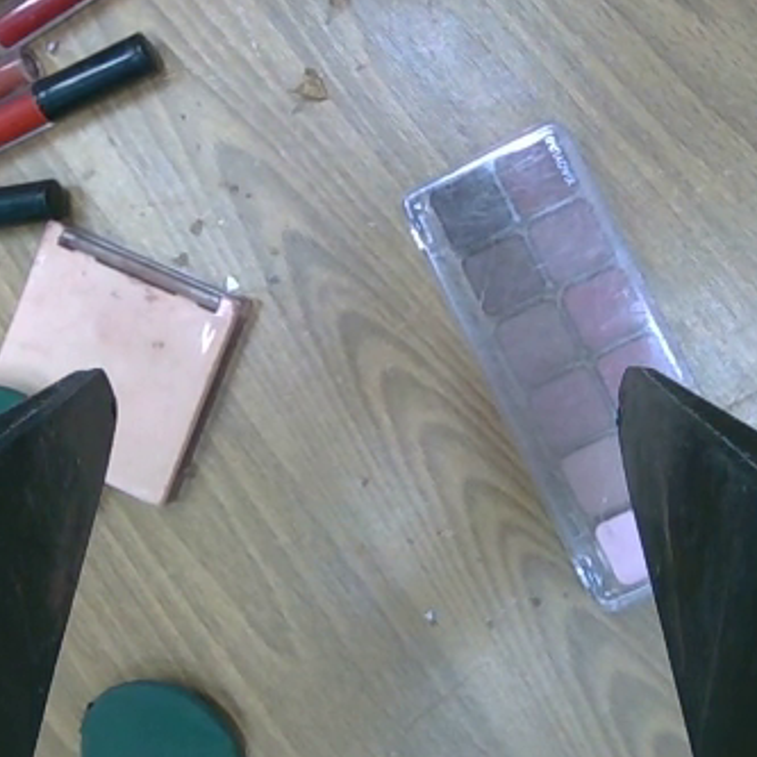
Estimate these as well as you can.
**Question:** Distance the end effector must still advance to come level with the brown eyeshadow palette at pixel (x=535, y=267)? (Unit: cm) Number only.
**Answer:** 8.3

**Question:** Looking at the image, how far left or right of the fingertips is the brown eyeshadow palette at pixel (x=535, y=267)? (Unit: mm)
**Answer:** 46 right

